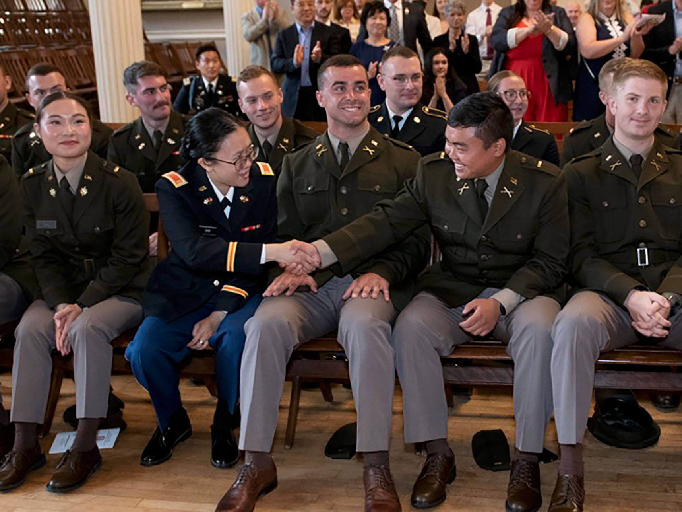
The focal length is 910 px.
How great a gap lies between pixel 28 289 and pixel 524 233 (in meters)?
1.89

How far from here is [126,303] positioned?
3.29 meters

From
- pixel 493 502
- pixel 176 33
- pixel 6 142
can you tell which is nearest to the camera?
pixel 493 502

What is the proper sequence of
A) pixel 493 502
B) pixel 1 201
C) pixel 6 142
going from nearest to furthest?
pixel 493 502
pixel 1 201
pixel 6 142

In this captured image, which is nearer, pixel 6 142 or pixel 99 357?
pixel 99 357

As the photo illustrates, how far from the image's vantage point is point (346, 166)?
3.41 metres

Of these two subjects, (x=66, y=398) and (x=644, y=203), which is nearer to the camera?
(x=644, y=203)

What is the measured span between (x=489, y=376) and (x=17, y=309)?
1821 millimetres

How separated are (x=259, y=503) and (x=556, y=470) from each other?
0.99 m

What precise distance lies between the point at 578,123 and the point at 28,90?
2840 mm

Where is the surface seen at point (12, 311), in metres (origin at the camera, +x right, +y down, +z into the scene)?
(-1.25, 0.21, 3.46)

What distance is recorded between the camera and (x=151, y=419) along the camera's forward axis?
3573 millimetres

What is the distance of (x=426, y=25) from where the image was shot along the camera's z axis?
6487mm

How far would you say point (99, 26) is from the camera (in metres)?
6.42

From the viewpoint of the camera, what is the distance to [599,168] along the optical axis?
10.2 feet

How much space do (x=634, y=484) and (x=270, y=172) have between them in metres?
1.64

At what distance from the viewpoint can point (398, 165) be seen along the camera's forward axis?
345cm

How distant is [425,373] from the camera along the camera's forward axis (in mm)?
2849

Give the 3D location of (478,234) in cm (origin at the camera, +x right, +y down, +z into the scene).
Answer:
(46, -7, 307)

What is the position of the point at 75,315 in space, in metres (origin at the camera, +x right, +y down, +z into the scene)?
(-0.94, 0.21, 3.20)

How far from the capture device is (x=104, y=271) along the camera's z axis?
331 centimetres

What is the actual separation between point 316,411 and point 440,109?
2903 mm
